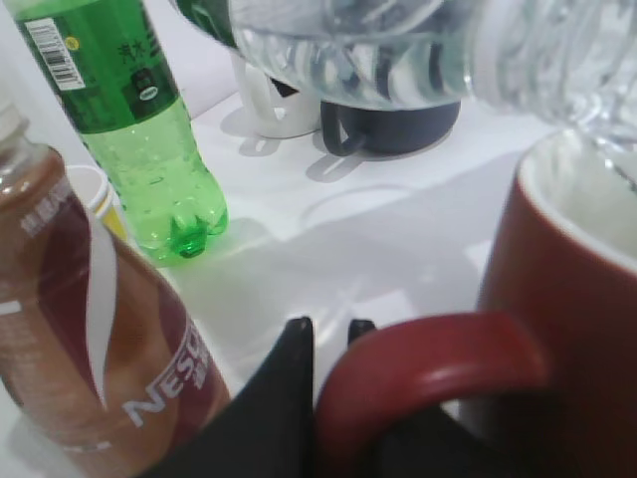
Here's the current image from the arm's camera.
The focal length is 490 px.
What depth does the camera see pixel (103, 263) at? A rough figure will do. Approximately 138 mm
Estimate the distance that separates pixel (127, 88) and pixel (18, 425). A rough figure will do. Approximately 169 mm
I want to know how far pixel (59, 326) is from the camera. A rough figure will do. Approximately 132 mm
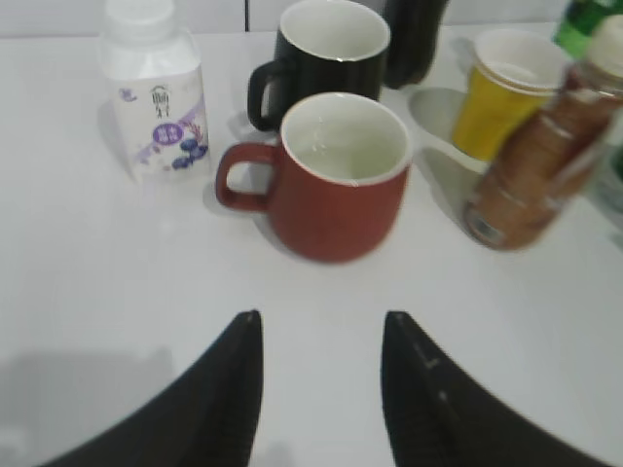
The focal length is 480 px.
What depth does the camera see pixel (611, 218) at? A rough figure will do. Approximately 374 mm
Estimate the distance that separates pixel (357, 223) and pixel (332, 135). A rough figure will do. Approximately 62 mm
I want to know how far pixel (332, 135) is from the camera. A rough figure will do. Approximately 302 mm
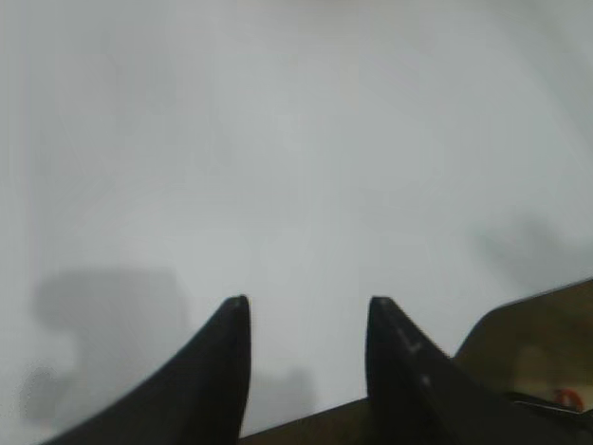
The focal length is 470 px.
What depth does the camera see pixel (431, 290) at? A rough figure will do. Approximately 275 mm
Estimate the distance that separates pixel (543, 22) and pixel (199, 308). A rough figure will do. Approximately 336 mm
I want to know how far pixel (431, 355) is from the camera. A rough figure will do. Approximately 89 mm
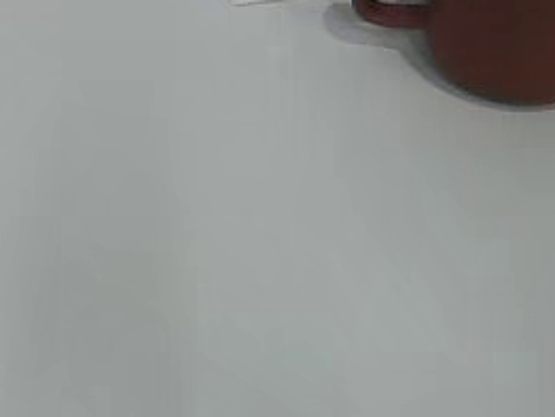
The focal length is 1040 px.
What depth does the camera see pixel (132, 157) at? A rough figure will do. Approximately 440 mm
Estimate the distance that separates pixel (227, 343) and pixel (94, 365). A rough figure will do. Approximately 48 mm
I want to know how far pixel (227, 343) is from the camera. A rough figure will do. Approximately 369 mm
